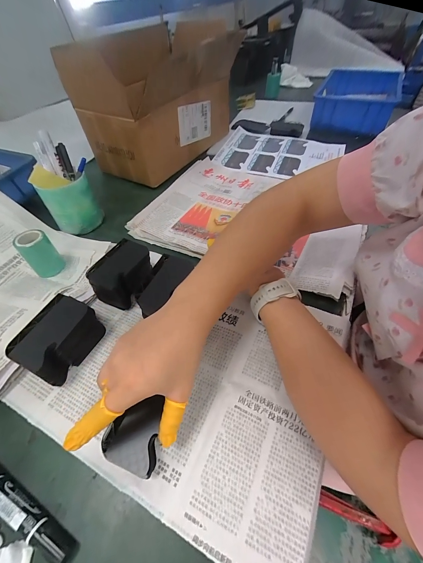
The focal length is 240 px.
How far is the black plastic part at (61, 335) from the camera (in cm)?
28.9
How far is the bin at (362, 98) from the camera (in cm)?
68.9
